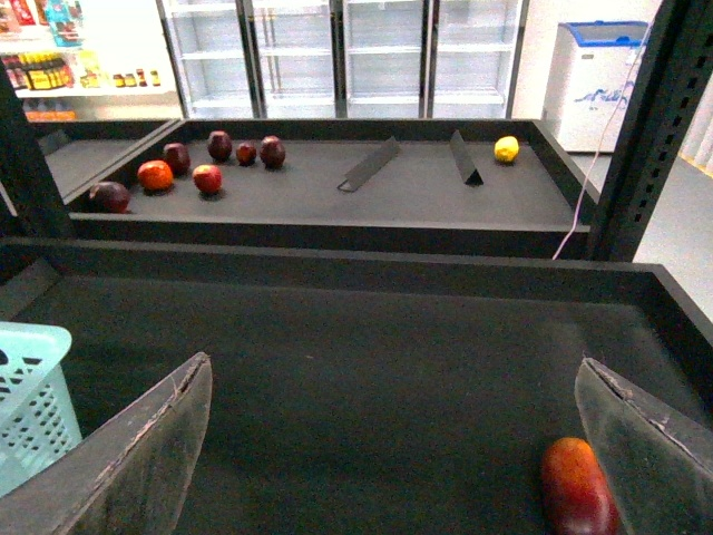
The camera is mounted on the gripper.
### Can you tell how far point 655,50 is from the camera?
The depth is 59.7 centimetres.

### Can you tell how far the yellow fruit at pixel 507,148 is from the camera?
The depth is 129.3 centimetres.

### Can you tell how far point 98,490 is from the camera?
The depth is 6.3 centimetres.

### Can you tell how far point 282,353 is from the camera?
The depth is 68.5 centimetres.

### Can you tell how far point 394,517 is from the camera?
The depth is 47.2 centimetres.

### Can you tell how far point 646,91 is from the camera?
The depth is 62.2 centimetres.

